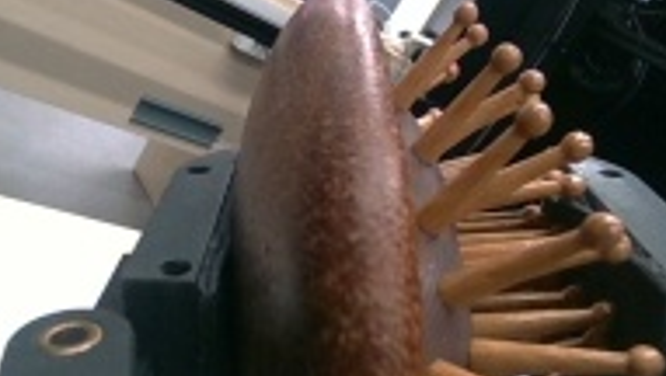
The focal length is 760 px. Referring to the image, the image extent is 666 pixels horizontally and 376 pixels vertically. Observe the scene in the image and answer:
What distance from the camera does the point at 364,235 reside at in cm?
7.1

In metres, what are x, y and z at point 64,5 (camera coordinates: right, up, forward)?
(-0.506, 0.345, 1.404)

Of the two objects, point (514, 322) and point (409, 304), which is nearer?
point (409, 304)

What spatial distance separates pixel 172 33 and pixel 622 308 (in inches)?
59.84

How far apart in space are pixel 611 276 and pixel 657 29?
5.275ft

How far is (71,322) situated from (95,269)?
421 millimetres

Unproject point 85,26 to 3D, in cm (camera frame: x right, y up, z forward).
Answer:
(-47.9, 31.4, 144.5)

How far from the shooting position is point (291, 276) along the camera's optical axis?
0.07 meters

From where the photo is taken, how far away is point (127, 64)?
153.1cm

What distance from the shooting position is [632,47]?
58.62 inches

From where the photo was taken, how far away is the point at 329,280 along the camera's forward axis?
2.76 inches

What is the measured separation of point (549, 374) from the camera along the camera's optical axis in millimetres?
86

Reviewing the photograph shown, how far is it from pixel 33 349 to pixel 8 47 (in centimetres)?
149.0

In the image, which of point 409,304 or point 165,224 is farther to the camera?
point 165,224

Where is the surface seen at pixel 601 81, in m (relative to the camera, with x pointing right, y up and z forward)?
(0.562, 0.224, 1.589)

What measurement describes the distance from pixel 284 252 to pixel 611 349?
4.2 centimetres

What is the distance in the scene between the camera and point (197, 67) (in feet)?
5.24

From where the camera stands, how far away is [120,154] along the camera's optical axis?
233.1cm

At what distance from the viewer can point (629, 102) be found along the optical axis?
1.58 meters

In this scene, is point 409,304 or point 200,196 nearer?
point 409,304
